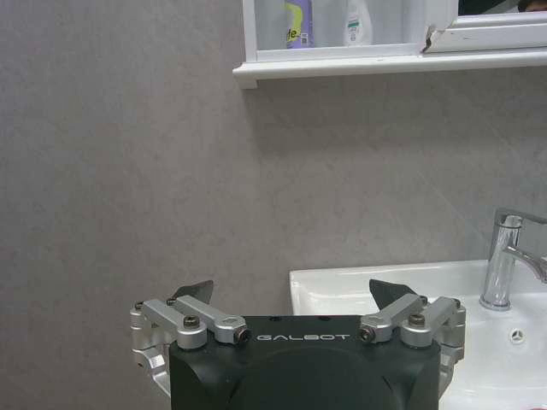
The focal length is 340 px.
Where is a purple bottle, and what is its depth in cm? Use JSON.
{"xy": [295, 42], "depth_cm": 54.3}
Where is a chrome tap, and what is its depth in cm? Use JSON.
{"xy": [506, 251], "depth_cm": 60.2}
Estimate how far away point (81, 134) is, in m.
0.65
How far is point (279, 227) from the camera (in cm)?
68.7
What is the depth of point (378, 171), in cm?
66.4
